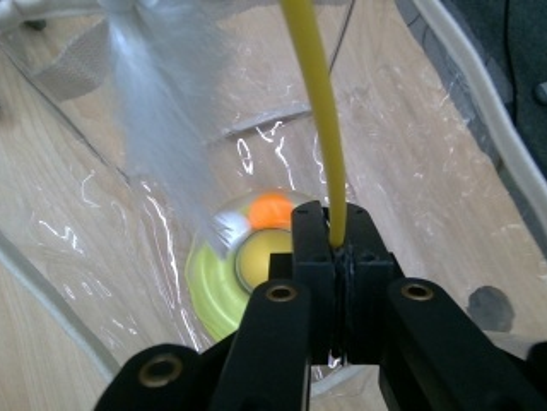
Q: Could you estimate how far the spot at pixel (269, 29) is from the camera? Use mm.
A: 391mm from the camera.
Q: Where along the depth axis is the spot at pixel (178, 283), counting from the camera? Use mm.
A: The depth is 328mm.
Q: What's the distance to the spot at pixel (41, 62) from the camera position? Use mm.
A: 372mm from the camera.
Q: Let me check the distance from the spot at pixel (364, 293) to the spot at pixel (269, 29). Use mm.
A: approx 372mm
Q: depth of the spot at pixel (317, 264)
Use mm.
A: Roughly 81mm.
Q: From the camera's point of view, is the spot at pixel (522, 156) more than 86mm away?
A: Yes.
